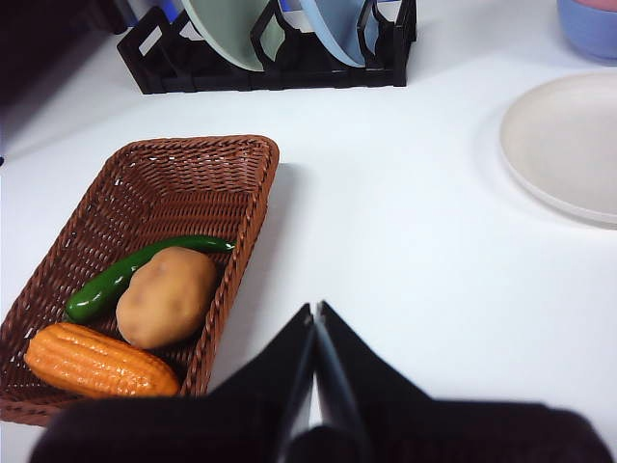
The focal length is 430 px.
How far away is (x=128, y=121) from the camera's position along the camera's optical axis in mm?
629

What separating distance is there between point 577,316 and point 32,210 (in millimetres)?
595

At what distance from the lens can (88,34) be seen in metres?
0.853

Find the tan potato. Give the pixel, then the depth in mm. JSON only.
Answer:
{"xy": [167, 295], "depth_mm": 328}

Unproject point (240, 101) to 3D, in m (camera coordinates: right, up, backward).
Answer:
(-0.106, 0.179, -0.607)

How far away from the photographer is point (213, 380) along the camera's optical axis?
35.4 centimetres

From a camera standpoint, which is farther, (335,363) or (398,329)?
(398,329)

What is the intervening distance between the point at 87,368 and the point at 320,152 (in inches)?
12.59

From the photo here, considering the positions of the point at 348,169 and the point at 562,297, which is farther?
the point at 348,169

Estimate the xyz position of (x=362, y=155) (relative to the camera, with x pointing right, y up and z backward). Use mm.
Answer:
(52, 84, -491)

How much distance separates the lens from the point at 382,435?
0.198 ft

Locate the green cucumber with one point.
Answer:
(125, 276)

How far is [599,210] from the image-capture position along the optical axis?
37.3 cm

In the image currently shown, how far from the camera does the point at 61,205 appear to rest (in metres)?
0.535

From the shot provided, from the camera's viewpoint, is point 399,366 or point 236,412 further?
point 399,366

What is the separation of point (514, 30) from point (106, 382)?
624mm

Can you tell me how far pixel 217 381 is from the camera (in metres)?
0.353

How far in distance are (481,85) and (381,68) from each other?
4.84 inches

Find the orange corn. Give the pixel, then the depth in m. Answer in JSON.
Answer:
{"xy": [95, 363], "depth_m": 0.317}

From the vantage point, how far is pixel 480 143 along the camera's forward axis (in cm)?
46.6
